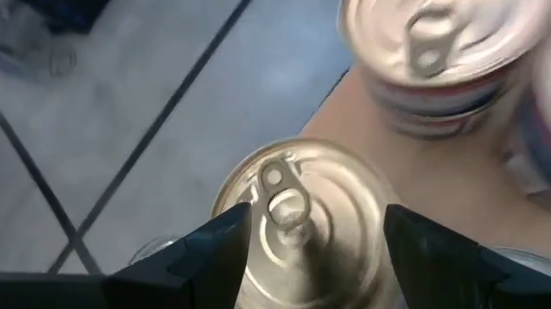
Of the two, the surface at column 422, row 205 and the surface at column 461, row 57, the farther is the surface at column 422, row 205.
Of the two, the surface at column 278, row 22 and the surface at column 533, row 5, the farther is the surface at column 278, row 22.
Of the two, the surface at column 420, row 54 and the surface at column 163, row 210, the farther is the surface at column 163, row 210.
